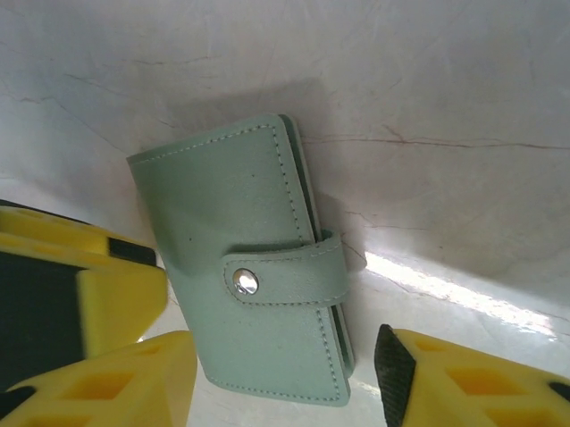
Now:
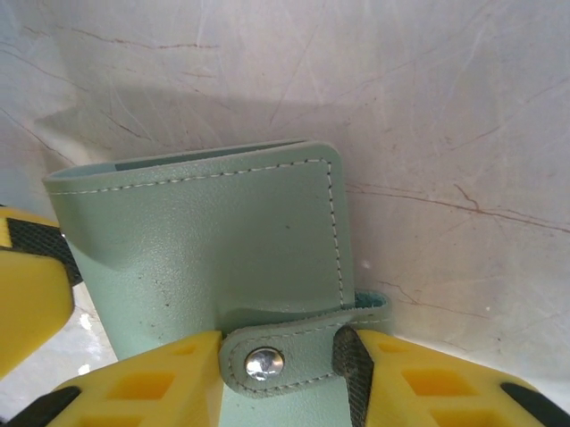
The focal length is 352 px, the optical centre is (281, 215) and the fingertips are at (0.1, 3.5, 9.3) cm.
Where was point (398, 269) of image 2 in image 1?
[358, 199]
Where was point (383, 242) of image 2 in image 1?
[344, 178]
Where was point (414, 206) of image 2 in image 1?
[359, 146]
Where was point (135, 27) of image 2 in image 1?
[169, 52]
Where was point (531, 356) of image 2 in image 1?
[467, 257]
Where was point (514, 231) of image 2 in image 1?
[430, 153]
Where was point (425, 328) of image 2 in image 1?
[386, 246]
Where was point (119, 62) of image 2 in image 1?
[160, 78]
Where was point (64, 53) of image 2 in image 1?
[126, 77]
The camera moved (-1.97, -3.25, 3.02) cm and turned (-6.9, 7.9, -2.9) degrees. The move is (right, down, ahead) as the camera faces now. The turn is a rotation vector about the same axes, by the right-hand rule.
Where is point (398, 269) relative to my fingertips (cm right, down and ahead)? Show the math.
In image 1: (358, 199)
Lens distortion: small
Without the rotation = (358, 199) rotated by (6.9, -7.9, 2.9) degrees = (311, 159)
Parallax in y = 159 − 269 = -110 px
Pixels from centre = 159 − 215 = -56 px
Depth = (focal length × move down − pixels from centre × move ahead) / parallax = (352 × (-3.25) − (-56) × 3.02) / (-110) = (-1144 − (-169.12)) / (-110) = -974.88 / (-110) = 8.9 cm
Right of the camera = (x − centre x) × depth / focal length = (398 − 281) × 8.9 / 352 = 3.0 cm
Down from the camera = (y − centre y) × depth / focal length = (269 − 215) × 8.9 / 352 = 1.4 cm
Offset = (right, down, depth) − fingertips = (3.0, 1.4, 8.9) − (0.1, 3.5, 9.3) = (2.9, -2.1, -0.4) cm
Between the fingers? no
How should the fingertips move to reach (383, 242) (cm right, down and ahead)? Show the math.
In image 1: (344, 178)
Lens distortion: small
Without the rotation = (344, 178) rotated by (6.9, -7.9, 2.9) degrees = (298, 137)
Parallax in y = 137 − 242 = -105 px
Pixels from centre = 137 − 215 = -78 px
Depth = (focal length × move down − pixels from centre × move ahead) / parallax = (352 × (-3.25) − (-78) × 3.02) / (-105) = (-1144 − (-235.56)) / (-105) = -908.44 / (-105) = 8.7 cm
Right of the camera = (x − centre x) × depth / focal length = (383 − 281) × 8.7 / 352 = 2.5 cm
Down from the camera = (y − centre y) × depth / focal length = (242 − 215) × 8.7 / 352 = 0.7 cm
Offset = (right, down, depth) − fingertips = (2.5, 0.7, 8.7) − (0.1, 3.5, 9.3) = (2.4, -2.8, -0.6) cm
Between the fingers? no
